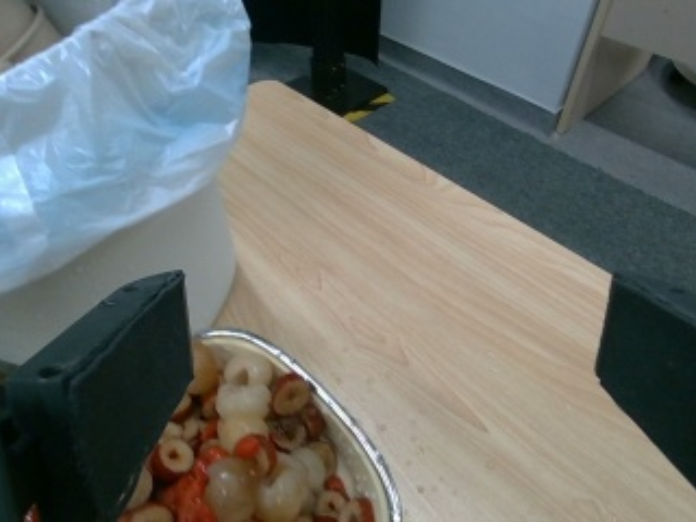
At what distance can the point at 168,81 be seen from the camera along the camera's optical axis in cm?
21.9

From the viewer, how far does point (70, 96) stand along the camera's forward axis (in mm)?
178

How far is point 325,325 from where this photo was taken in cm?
38.0

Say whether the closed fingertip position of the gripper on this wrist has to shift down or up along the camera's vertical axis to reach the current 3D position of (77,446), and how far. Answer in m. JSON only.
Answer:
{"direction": "down", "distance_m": 0.017}

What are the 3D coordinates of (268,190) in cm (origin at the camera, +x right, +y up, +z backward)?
(-8.1, 7.3, -48.7)

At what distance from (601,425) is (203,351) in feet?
0.891

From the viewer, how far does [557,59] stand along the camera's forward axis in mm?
1377

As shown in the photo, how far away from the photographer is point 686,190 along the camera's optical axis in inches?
52.20

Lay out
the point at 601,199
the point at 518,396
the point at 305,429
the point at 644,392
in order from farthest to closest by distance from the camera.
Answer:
the point at 601,199 → the point at 518,396 → the point at 305,429 → the point at 644,392

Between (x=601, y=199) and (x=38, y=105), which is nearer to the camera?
(x=38, y=105)

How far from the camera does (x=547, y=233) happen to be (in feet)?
4.085

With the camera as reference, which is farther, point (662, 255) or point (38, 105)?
point (662, 255)

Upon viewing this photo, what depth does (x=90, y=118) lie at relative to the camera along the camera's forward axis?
18.4cm

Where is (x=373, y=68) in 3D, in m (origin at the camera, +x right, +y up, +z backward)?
(0.098, 0.741, -1.816)

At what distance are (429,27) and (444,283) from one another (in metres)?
1.511

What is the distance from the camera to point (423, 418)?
1.075ft

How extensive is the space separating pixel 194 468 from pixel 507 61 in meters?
1.611

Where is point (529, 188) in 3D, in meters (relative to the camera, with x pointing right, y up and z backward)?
(0.526, 0.211, -1.358)

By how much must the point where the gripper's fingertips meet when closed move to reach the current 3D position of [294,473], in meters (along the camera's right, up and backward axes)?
(-0.030, -0.072, -0.062)

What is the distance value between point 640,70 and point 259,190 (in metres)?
1.796

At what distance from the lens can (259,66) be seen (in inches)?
71.64

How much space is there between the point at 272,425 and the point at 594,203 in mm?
1341

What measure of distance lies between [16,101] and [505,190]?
4.364ft

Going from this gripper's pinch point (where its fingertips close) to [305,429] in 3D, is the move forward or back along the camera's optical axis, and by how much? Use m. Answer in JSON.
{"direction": "forward", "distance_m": 0.091}

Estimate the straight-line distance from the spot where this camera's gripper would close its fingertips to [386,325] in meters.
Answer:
0.270

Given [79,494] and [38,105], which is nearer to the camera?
[79,494]

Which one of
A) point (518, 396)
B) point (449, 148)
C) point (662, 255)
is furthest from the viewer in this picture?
point (449, 148)
